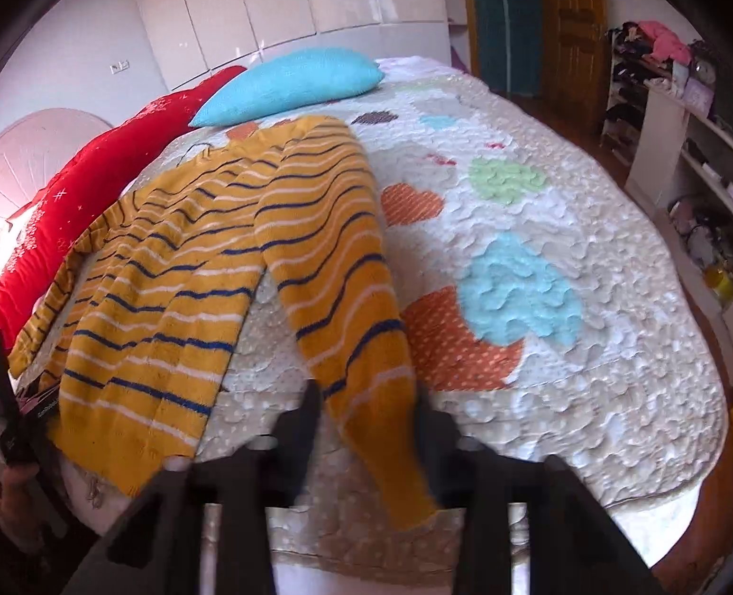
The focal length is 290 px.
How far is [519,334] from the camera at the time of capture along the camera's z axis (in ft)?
0.495

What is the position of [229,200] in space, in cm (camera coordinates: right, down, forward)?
(-15.1, -10.9, 28.4)

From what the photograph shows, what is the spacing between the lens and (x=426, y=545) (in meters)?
0.094

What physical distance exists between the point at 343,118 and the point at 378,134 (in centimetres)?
12.0

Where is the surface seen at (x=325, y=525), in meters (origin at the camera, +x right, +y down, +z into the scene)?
(-0.019, 0.107, 0.106)

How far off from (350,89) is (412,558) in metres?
0.668

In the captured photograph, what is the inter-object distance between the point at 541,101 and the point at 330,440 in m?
3.340

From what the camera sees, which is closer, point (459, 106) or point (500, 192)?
point (500, 192)

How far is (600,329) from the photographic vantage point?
141 mm

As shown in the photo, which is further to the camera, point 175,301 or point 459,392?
point 175,301

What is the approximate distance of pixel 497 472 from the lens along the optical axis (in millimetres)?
61

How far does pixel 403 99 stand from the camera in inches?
17.60

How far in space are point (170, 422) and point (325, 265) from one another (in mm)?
143

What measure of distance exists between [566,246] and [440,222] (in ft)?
0.342

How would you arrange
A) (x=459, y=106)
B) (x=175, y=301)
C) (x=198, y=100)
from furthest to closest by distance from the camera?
(x=198, y=100)
(x=459, y=106)
(x=175, y=301)

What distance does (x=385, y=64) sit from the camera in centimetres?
84.6

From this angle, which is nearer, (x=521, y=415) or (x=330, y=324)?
(x=521, y=415)

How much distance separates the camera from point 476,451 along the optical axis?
71 millimetres

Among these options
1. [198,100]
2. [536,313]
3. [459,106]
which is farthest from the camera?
[198,100]

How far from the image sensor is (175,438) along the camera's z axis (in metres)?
0.133

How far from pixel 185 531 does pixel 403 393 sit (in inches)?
3.44

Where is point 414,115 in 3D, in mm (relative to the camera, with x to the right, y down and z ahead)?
(73, -280, 379)

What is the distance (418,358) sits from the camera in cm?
15.3
